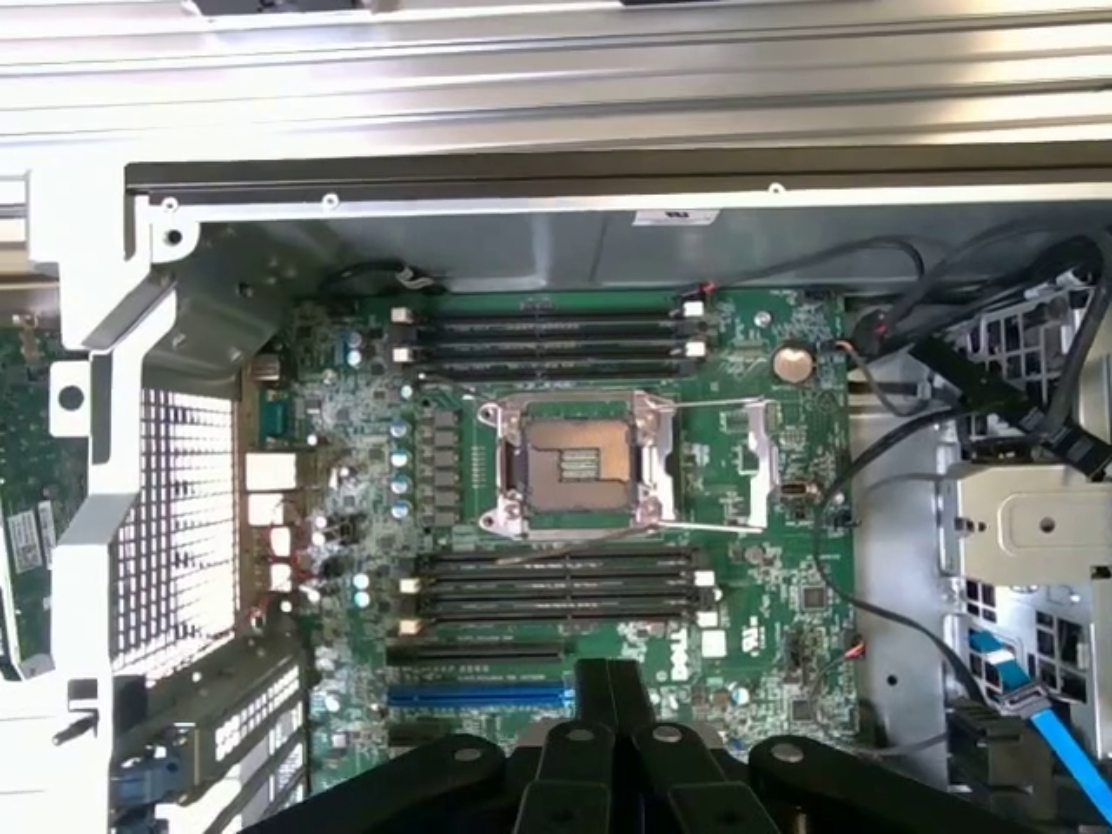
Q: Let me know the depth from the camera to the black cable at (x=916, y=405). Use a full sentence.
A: The black cable at (x=916, y=405) has a depth from the camera of 37.1 cm.
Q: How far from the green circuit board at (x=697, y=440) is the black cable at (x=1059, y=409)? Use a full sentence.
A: The distance separating the black cable at (x=1059, y=409) and the green circuit board at (x=697, y=440) is roughly 15.6 cm.
